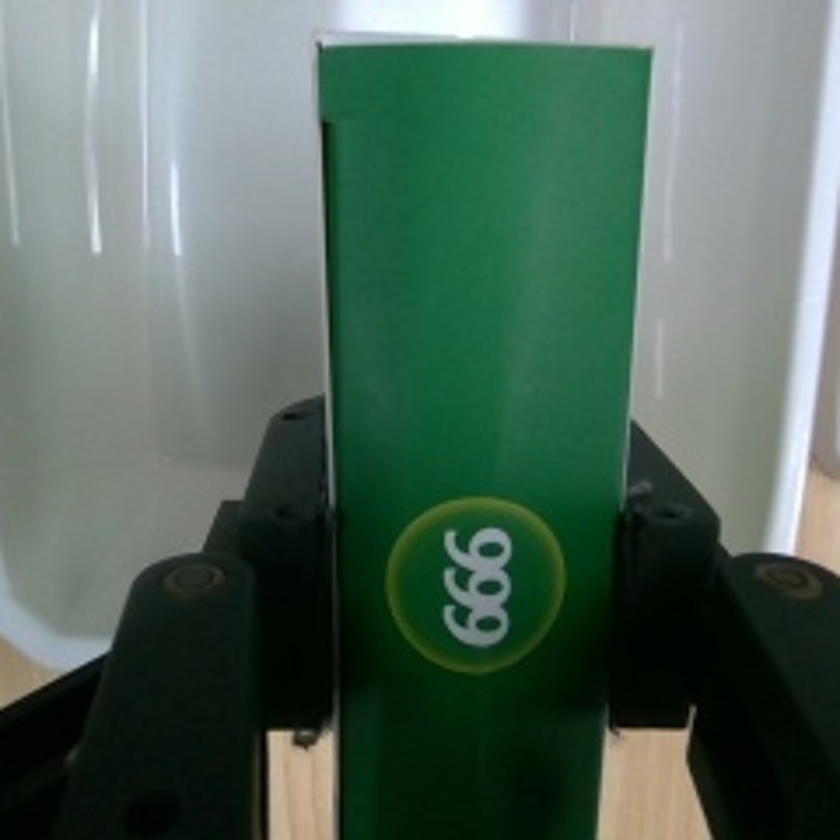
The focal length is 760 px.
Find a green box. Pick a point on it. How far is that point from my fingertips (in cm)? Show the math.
Where the fingertips would meet: pixel (443, 463), depth: about 11.2 cm
Green box: pixel (484, 134), depth: about 7.1 cm
Ahead = object depth - fingertip depth = 7.1 - 11.2 = -4.1 cm
Right of the fingertips: about 0.1 cm
Down from the fingertips: about -3.3 cm
Total distance = sqrt(ahead^2 + right^2 + down^2) = sqrt((-4.1)^2 + 0.1^2 + (-3.3)^2) = 5.3 cm
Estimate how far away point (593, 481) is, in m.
0.078
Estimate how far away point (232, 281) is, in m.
0.267
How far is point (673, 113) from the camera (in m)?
0.274
